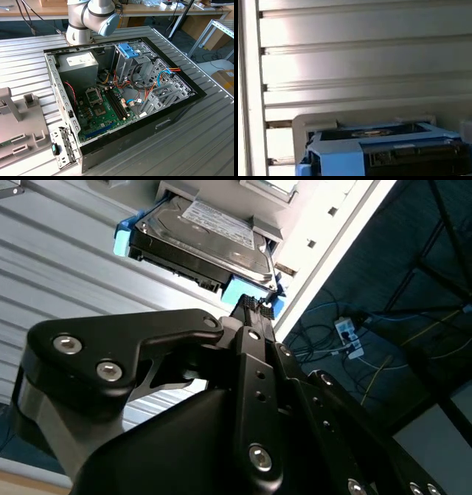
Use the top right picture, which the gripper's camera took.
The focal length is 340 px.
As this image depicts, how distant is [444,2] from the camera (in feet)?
1.206

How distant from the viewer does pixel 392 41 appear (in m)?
0.364

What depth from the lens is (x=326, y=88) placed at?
1.180ft

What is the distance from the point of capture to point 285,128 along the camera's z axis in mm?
357

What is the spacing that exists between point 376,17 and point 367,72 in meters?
0.060

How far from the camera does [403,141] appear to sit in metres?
0.233

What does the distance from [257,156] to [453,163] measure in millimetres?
219

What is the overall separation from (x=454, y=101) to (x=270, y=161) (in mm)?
206

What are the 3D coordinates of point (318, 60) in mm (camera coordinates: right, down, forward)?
(-39, -30, 359)

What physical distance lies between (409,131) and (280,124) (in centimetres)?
14.6

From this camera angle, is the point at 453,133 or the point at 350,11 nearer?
the point at 453,133

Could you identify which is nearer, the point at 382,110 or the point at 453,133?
the point at 453,133

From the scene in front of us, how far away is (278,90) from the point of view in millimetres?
357

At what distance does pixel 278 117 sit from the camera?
0.356 metres

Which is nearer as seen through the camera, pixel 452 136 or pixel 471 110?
pixel 452 136

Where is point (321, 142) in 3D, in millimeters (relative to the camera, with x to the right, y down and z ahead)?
(-24, 39, 242)

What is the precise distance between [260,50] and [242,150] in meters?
0.108

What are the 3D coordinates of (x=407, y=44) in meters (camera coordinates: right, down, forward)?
(0.056, -0.047, 0.365)

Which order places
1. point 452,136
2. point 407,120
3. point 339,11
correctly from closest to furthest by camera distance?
point 452,136 < point 407,120 < point 339,11

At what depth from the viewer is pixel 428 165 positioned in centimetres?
21.0

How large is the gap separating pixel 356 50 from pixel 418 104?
0.088 meters

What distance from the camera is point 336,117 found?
1.168ft

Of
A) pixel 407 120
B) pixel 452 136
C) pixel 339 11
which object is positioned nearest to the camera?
pixel 452 136
